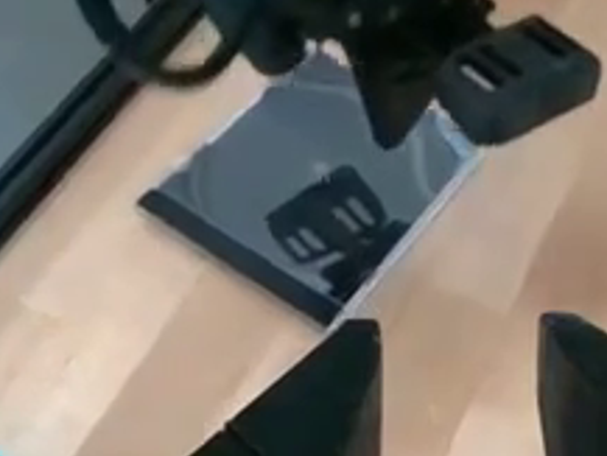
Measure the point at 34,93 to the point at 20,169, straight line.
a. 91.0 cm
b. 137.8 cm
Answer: b.
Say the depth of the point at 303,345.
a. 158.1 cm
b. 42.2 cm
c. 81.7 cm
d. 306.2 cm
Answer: b.
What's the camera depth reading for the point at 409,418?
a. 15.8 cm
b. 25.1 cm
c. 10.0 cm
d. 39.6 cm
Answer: d.
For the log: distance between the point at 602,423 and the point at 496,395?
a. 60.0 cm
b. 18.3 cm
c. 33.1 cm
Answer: c.
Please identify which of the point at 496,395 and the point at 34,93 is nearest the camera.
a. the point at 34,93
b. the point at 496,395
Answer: b.
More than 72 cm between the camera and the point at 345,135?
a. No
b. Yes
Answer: a.
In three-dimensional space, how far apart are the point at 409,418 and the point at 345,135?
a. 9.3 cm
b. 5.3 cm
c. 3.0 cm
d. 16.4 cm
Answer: d.
